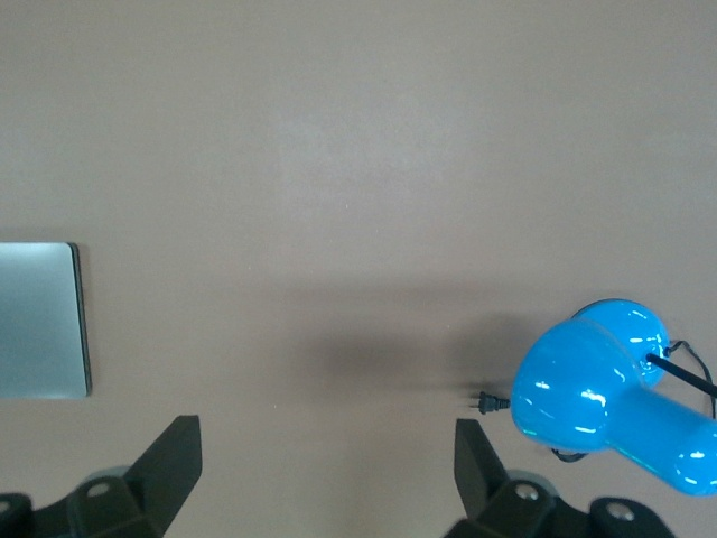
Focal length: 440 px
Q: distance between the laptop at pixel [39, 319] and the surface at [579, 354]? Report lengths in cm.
roughly 64 cm

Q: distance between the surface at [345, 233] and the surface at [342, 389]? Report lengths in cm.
roughly 21 cm

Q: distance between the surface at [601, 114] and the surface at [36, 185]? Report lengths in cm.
roughly 71 cm

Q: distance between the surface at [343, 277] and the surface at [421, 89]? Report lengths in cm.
roughly 25 cm

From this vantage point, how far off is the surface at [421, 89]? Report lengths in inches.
roughly 21 in

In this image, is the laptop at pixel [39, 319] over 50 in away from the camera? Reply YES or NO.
NO

